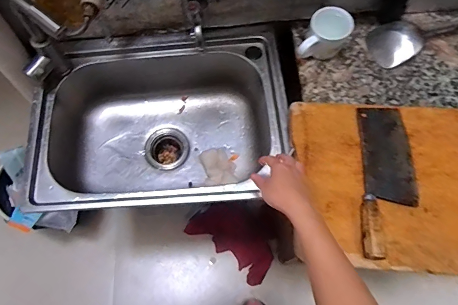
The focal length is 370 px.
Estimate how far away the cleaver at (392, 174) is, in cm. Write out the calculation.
Opposite edges: (379, 107), (384, 258)
Physical span ≈ 26.2 cm
Span in pixels = √((384 − 379)² + (258 − 107)²) = 151 px
Depth = focal length × physical span ÷ span in pixels = 370 × 26.2 ÷ 151 = 64.2 cm
